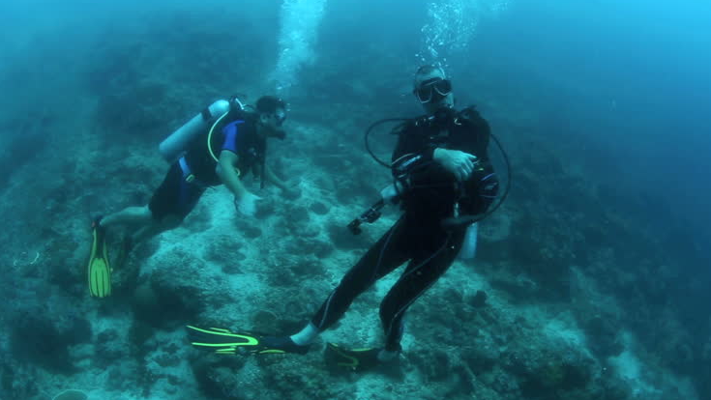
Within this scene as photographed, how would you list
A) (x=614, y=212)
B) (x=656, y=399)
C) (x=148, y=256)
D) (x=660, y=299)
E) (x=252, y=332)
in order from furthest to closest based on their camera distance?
(x=614, y=212) > (x=660, y=299) > (x=656, y=399) > (x=148, y=256) > (x=252, y=332)

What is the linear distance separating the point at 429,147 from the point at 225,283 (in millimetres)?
5154

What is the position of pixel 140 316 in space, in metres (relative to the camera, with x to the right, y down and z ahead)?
(-3.50, 1.90, 6.68)

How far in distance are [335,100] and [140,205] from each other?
8.69m

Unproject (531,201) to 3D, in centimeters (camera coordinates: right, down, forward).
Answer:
(499, 3, 1128)

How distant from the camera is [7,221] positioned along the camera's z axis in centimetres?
928

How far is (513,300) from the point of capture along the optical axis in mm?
8656

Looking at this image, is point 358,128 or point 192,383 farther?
point 358,128

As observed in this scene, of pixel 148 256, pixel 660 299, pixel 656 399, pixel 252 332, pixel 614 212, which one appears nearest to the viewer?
pixel 252 332

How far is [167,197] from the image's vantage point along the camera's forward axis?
535 centimetres

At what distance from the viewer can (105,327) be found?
6.82 metres

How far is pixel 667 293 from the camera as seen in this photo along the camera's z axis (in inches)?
460

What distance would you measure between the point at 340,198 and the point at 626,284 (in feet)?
26.5

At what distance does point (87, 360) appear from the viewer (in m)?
6.45

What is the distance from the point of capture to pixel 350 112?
14.6 m

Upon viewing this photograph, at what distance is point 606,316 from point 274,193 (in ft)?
27.6

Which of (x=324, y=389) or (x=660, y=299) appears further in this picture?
(x=660, y=299)

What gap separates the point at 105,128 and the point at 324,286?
962 cm

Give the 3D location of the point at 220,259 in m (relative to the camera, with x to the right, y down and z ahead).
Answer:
(-2.51, 1.10, 7.52)

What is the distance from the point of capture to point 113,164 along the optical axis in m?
10.4

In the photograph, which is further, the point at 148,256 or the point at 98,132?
the point at 98,132

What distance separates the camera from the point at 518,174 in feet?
40.3

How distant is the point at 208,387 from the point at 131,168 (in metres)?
6.49
